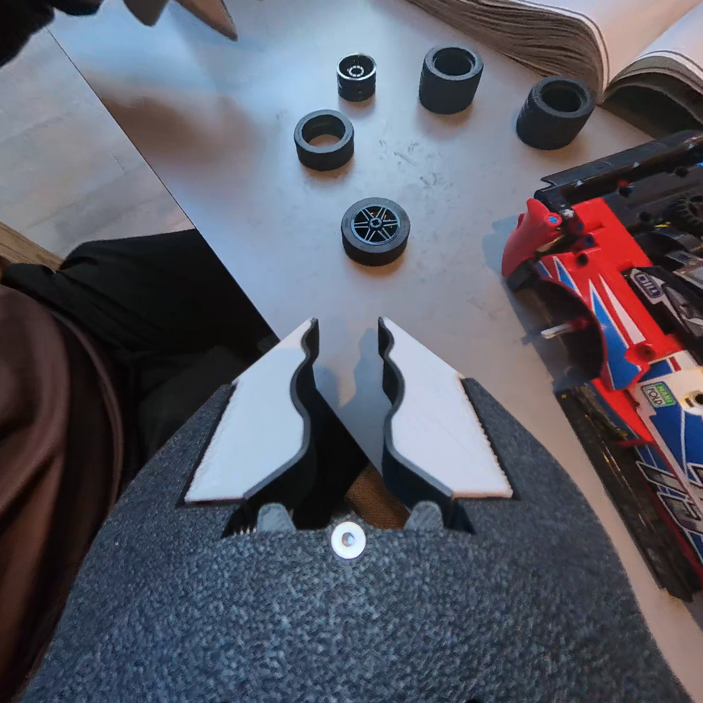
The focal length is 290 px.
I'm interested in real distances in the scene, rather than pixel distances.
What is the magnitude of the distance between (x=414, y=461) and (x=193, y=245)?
388 mm

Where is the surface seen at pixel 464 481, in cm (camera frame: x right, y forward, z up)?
(2.5, 6.6, -2.9)

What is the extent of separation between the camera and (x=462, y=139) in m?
0.220

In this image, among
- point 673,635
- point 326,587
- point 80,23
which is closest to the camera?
point 326,587

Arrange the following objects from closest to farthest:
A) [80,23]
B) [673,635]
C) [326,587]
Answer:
[326,587] → [673,635] → [80,23]

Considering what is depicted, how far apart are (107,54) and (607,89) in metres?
0.411

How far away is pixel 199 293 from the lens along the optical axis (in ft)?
1.104

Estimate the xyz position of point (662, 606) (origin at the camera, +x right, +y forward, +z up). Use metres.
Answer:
(0.141, 0.133, -0.115)

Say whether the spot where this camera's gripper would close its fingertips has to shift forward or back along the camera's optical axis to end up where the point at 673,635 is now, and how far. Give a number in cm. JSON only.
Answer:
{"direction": "back", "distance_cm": 2.3}

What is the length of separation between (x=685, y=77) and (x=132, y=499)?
0.351m

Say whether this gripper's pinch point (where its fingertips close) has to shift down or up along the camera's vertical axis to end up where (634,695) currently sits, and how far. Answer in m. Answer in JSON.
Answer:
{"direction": "down", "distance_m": 0.057}

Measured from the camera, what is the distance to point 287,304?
7.23 inches

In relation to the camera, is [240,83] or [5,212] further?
[5,212]

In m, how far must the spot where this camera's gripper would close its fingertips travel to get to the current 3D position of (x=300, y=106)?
0.202

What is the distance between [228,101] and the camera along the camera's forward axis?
23.8 cm

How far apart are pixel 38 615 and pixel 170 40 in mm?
444

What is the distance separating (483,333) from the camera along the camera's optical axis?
17.5 centimetres

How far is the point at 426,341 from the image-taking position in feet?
0.573

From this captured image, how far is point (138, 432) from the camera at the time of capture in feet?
0.776

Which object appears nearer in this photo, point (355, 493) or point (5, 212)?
point (355, 493)

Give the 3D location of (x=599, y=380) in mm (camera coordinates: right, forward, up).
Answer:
(117, 140, -14)

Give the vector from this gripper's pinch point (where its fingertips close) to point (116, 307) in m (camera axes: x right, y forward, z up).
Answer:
(-0.242, 0.151, 0.031)

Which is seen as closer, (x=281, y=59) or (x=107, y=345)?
(x=281, y=59)

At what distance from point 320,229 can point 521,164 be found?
0.153m

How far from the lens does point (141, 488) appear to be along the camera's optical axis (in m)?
0.064

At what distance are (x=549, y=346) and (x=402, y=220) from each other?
0.115 m

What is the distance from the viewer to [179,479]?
0.065m
